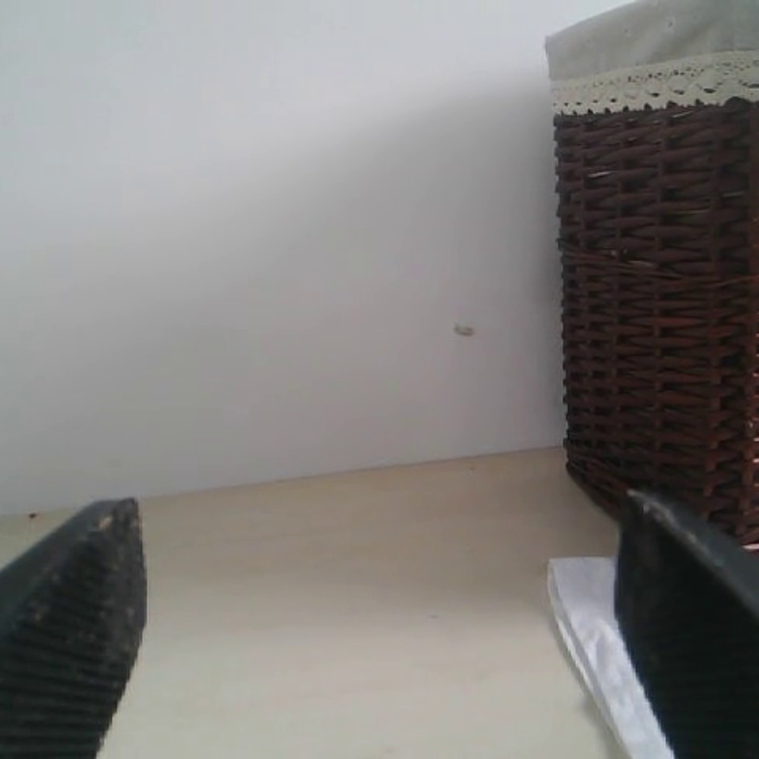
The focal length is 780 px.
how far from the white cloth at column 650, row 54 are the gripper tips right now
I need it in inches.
16.1
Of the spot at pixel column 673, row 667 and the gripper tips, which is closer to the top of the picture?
the gripper tips
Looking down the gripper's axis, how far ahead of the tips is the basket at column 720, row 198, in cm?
32.7
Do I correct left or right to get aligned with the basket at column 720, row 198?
right
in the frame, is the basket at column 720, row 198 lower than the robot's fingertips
no
